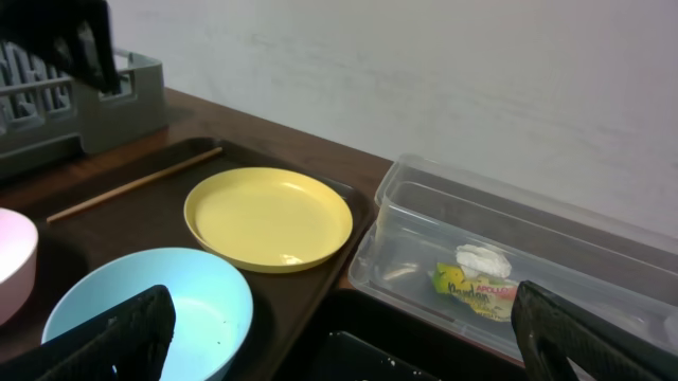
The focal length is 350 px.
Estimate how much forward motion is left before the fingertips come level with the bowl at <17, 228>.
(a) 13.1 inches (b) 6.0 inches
(b)
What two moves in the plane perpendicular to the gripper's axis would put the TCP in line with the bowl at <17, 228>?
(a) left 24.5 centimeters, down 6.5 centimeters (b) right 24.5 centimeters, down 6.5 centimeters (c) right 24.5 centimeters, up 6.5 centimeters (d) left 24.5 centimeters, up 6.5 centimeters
(a)
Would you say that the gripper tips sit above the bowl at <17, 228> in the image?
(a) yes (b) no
(b)
